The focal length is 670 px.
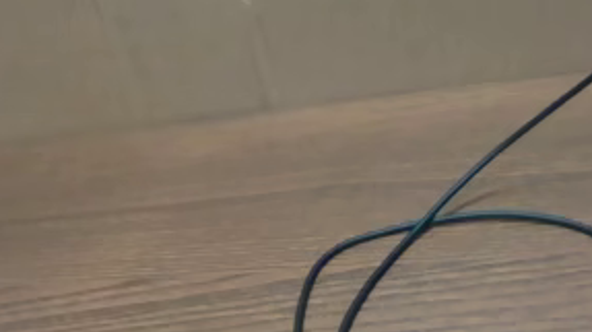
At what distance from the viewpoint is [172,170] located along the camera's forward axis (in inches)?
23.32

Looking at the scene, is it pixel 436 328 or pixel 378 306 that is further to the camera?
pixel 378 306

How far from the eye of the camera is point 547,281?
1.213ft

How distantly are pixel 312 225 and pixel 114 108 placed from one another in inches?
12.73

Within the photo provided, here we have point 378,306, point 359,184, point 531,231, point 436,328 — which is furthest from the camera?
point 359,184

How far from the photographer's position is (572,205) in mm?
424

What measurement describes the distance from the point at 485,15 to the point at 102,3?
36.3cm

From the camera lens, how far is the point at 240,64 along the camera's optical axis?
0.647m

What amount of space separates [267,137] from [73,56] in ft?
0.755

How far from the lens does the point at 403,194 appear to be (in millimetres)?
475

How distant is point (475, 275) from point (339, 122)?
24.4 cm

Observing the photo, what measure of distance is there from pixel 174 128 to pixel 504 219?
361mm

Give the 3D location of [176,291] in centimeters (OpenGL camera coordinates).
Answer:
(-7.7, -8.0, -43.5)

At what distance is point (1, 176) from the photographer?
0.661m

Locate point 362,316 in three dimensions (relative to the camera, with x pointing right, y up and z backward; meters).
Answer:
(0.037, -0.083, -0.376)

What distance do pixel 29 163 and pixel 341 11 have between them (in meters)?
0.344

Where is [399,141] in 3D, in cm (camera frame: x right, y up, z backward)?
(8.4, 2.1, -54.8)

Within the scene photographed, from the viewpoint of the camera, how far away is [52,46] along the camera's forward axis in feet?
2.220

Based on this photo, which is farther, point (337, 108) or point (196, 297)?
point (337, 108)

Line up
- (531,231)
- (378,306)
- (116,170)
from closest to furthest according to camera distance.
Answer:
(378,306) < (531,231) < (116,170)

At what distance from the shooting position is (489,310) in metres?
0.360

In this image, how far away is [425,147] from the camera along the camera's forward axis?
0.528 m

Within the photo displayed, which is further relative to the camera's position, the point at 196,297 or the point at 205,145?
the point at 205,145
